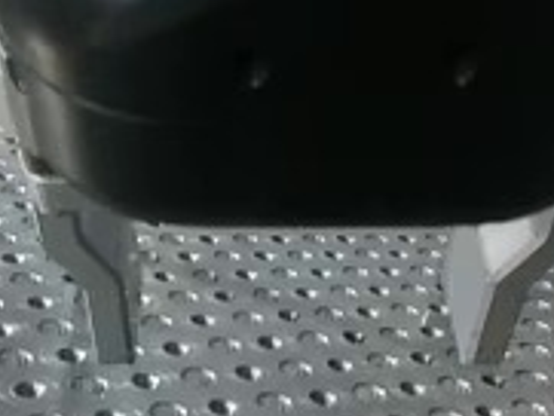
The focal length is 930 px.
Q: please estimate depth for pixel (x=249, y=325)
A: 101 cm
B: 13 cm
C: 51 cm
D: 26 cm
A: D
Q: Which is nearer to us in this shot, pixel (x=396, y=286) or pixel (x=439, y=386)?
A: pixel (x=439, y=386)
B: pixel (x=396, y=286)
A: A
Q: Distance between pixel (x=390, y=386) and pixel (x=368, y=368) please
A: 3 cm
B: 1 cm
C: 4 cm
D: 2 cm
A: B
Q: I'm trying to figure out if pixel (x=390, y=386) or pixel (x=13, y=145) is closer to the camera. Which?
A: pixel (x=390, y=386)
B: pixel (x=13, y=145)
A: A
Q: What's the depth of pixel (x=322, y=325) in this frame?
A: 27 cm
B: 57 cm
C: 39 cm
D: 18 cm
A: A
